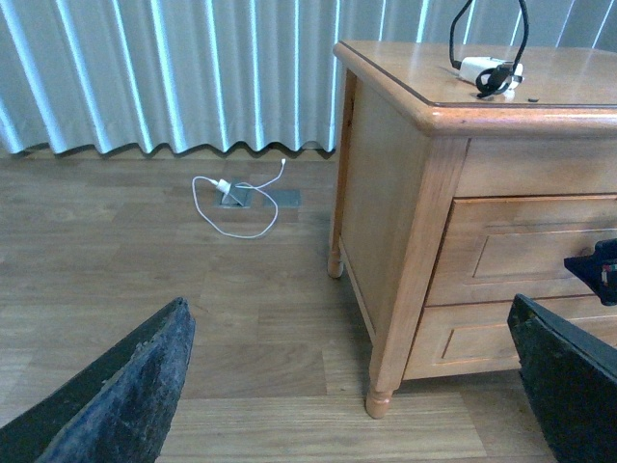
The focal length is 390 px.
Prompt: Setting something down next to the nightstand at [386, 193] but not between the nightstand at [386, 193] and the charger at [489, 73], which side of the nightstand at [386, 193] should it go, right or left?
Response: left

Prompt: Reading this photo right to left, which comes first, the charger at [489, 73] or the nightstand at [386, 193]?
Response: the charger

